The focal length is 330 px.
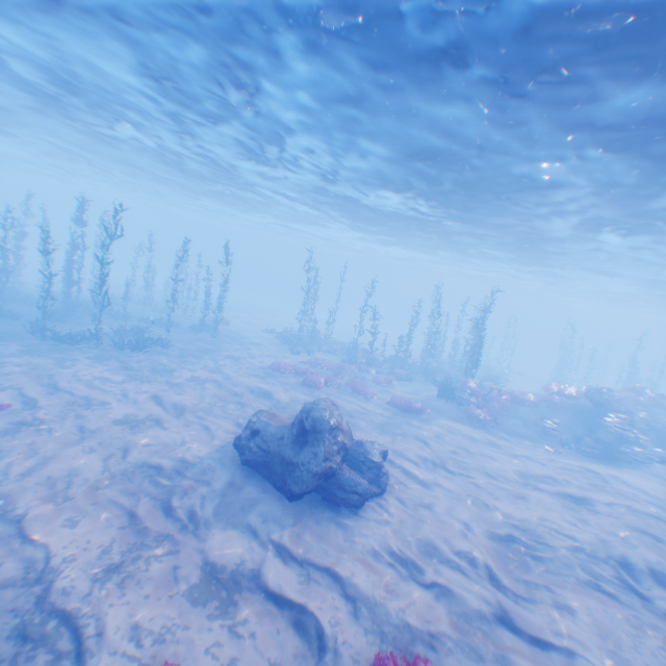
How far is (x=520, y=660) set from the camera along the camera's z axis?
6.27 m

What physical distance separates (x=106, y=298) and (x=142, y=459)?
11644 mm

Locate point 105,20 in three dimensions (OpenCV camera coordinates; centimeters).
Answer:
(-701, -965, 1027)

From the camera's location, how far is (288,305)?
65.9 m

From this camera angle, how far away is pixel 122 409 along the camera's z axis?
12.7 meters

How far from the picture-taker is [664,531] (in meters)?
10.1

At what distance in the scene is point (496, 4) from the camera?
22.7ft

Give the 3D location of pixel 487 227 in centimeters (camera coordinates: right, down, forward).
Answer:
(1138, -778, 2453)

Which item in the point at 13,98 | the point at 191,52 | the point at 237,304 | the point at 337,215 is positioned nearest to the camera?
the point at 191,52

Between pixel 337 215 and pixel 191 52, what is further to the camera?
pixel 337 215

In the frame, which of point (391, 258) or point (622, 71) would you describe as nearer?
point (622, 71)

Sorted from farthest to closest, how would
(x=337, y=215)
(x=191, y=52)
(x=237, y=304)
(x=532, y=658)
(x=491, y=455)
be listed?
(x=237, y=304), (x=337, y=215), (x=491, y=455), (x=191, y=52), (x=532, y=658)

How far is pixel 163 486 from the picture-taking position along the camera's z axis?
9.15 meters

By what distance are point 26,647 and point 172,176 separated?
34.1 meters

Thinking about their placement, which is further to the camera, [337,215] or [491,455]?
[337,215]

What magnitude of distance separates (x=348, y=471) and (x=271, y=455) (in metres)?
2.48

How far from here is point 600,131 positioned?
1036 centimetres

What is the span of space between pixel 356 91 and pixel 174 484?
1347 centimetres

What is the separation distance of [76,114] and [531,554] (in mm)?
29957

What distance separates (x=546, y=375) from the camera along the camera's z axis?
4791cm

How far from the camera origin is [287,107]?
1323cm

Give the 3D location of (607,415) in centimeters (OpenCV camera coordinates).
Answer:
(1657, 500, 2012)

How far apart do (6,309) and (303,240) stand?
1862 inches
